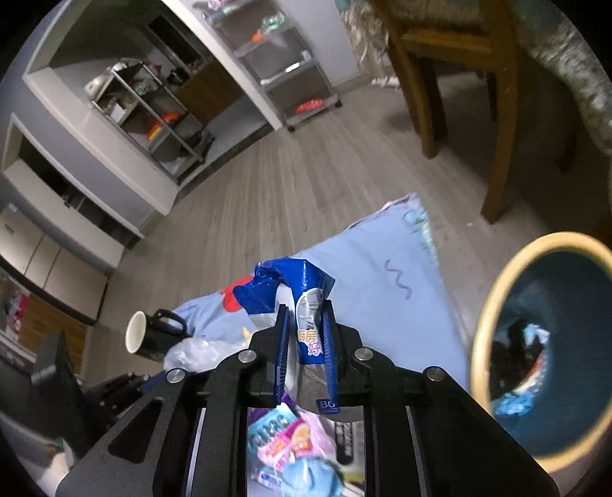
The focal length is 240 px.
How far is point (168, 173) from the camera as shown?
1.797 meters

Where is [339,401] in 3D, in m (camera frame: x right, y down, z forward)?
(0.010, 0.046, 0.063)

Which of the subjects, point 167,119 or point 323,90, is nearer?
point 323,90

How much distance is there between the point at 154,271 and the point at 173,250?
8.47 inches

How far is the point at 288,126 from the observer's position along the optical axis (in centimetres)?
118.5

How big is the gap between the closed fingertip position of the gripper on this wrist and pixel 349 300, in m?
0.166

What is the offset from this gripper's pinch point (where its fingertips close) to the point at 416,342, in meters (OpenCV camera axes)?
(0.115, 0.059, 0.090)

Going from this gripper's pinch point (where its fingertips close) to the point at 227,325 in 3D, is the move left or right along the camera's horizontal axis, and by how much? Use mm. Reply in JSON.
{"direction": "left", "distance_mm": 132}

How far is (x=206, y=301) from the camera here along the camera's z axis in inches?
16.01

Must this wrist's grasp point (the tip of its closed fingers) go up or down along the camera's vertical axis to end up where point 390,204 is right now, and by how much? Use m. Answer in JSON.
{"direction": "up", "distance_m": 0.115}

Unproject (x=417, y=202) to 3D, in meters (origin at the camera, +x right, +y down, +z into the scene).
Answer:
(0.187, -0.086, 0.361)

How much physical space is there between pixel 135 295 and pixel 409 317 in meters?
1.687

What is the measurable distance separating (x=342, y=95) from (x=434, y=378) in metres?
1.505

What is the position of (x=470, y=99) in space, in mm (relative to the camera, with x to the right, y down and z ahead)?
(702, -661, 665)

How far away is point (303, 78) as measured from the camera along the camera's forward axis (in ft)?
3.489

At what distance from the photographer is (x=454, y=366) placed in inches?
7.24

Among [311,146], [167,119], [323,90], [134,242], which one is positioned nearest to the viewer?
[311,146]

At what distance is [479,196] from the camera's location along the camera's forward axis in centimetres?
48.8

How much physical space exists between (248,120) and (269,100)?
77.2 centimetres

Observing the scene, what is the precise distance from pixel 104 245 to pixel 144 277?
4.301 ft

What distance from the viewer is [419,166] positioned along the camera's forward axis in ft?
2.107

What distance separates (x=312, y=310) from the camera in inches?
4.08

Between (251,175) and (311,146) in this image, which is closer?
(311,146)

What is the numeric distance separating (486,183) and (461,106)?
18.51 inches

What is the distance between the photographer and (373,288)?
275mm

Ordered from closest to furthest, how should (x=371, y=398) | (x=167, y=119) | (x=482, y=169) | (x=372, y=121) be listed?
(x=371, y=398) < (x=482, y=169) < (x=372, y=121) < (x=167, y=119)
